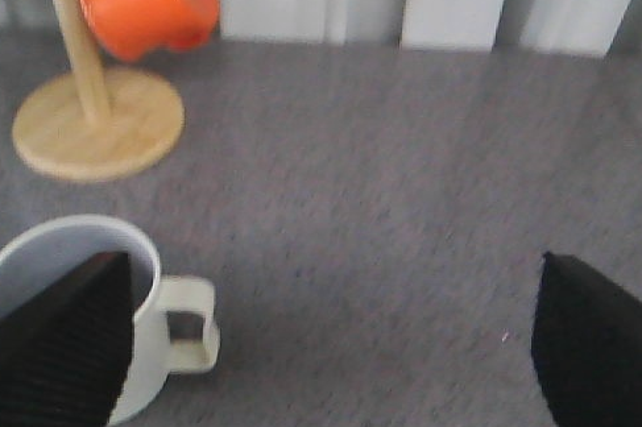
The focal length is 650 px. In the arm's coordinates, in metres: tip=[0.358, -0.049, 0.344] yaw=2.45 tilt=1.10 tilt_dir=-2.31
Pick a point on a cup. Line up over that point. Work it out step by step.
Cup: pixel (152, 0)
Going straight down, the gripper lands: below the image
Gap right in the image: about -0.113 m
Gap up in the image: about 0.305 m
Image right, in the arm's axes = (cos(yaw), sin(yaw)) = (cos(2.45), sin(2.45)) = (-0.770, 0.638)
Image up, in the arm's axes = (-sin(yaw), cos(yaw)) = (-0.638, -0.770)
Move = gap right * image right + gap up * image up = -0.113 * (-0.770, 0.638) + 0.305 * (-0.638, -0.770) = (-0.108, -0.307) m
Target = tip + move = (0.358, -0.049) + (-0.108, -0.307) = (0.250, -0.356) m
Distance to move = sqrt((-0.108)^2 + (-0.307)^2) = 0.325 m
Lined up to begin with (within 0.02 m)? 0.325 >= 0.02, so no
